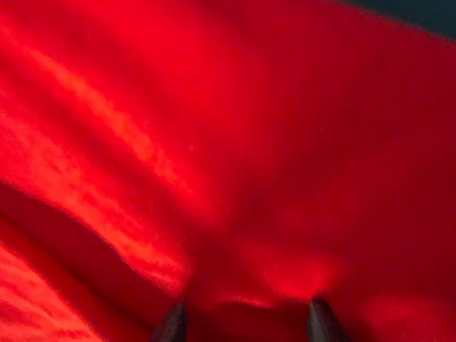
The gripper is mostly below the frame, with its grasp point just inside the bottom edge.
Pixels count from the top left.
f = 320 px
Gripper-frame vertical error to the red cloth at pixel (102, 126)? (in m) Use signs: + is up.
0.056

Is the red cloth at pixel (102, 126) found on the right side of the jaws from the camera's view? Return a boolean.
False

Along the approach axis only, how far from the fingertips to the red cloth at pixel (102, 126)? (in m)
0.015

